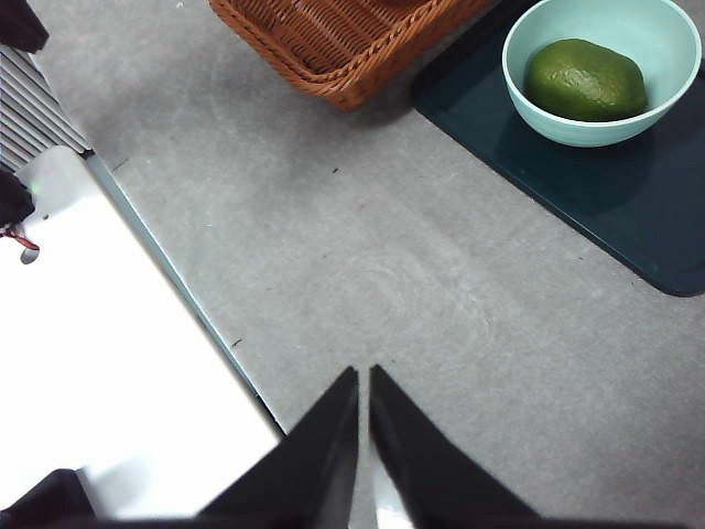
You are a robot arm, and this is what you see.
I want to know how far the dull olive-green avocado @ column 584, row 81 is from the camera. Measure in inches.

12.7 inches

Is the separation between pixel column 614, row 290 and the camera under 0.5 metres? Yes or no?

yes

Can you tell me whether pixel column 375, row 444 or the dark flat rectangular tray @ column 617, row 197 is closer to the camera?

pixel column 375, row 444

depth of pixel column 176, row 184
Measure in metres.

0.440 metres

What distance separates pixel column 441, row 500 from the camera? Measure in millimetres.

69 millimetres

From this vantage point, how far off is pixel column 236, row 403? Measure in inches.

13.7 inches

